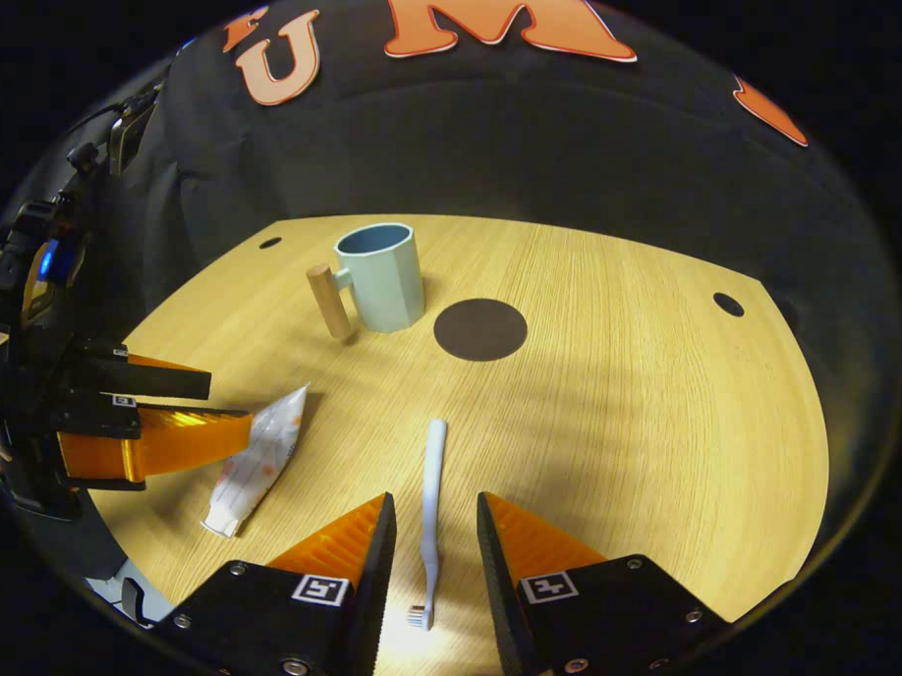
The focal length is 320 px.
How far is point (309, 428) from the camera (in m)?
0.234
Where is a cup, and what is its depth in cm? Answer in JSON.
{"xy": [383, 276], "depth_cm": 24.9}
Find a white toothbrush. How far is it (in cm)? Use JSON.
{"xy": [433, 511], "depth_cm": 17.7}
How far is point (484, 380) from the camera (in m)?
0.248
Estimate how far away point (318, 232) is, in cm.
52.0
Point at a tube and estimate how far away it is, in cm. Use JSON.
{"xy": [257, 460], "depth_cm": 19.5}
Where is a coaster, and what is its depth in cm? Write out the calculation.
Position in the image: (480, 329)
Edges: (433, 330), (527, 330)
Size in pixels = 527 - 433 = 94 px
Physical size ≈ 8.7 cm
Depth = focal length · physical size / size in pixels = 320 · 8.7 / 94 = 29.6 cm
